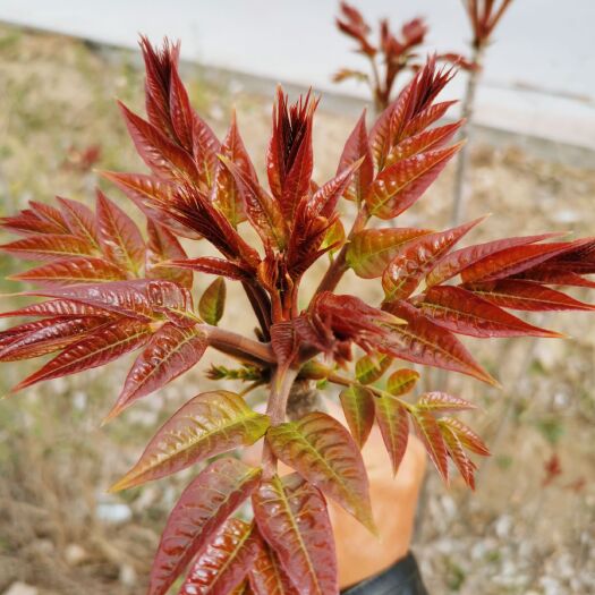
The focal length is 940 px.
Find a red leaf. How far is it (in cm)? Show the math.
Pixel: (196, 436)
Edge pixels: (110, 489), (249, 408)
Span in the image = √((249 − 110)² + (489 − 408)²) = 161 px
Actual span ≈ 7.8 cm
Depth = focal length × actual span / span in the image = 940 × 7.8 / 161 = 45.5 cm
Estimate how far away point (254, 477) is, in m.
0.460
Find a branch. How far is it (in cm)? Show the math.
Pixel: (341, 256)
Edge pixels: (316, 295), (365, 206)
Span in the image = √((365 − 316)² + (295 − 206)²) = 102 px
Actual span ≈ 5.6 cm
Depth = focal length × actual span / span in the image = 940 × 5.6 / 102 = 51.6 cm
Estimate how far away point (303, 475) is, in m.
0.453
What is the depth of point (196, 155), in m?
0.515
